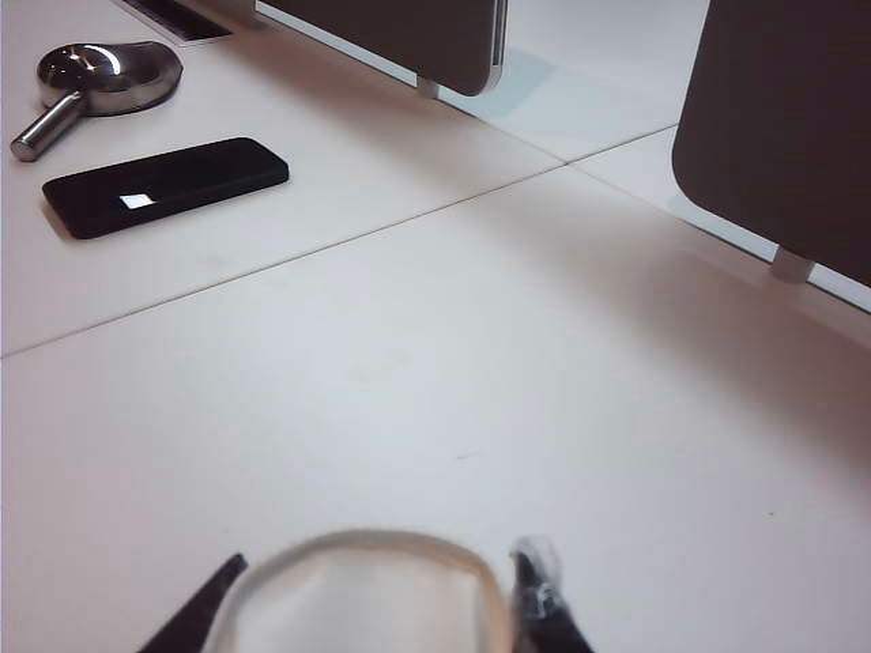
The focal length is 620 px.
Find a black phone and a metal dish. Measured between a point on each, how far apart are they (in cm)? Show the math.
Black phone: at (166, 185), depth ~ 45.7 cm
Metal dish: at (98, 79), depth ~ 57.8 cm
Offset in the image plane ~ 17.2 cm
Depth offset = 57.8 - 45.7 = 12.1 cm
Distance = sqrt(offset in the image plane**2 + depth offset**2) = sqrt(17.2**2 + 12.1**2) = 21.0 cm
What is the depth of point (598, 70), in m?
0.728
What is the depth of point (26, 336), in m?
0.342
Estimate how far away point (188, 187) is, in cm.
45.6
